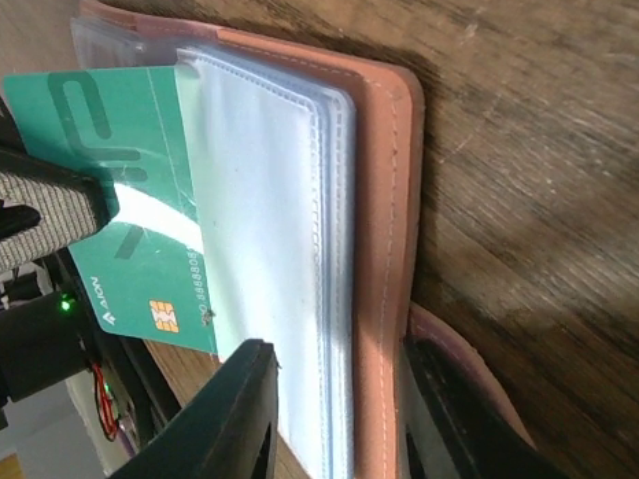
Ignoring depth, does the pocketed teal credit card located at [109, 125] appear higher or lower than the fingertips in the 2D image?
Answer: Higher.
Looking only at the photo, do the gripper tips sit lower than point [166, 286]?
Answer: Yes.
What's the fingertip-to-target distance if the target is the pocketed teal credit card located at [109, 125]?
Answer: 3.2 inches.
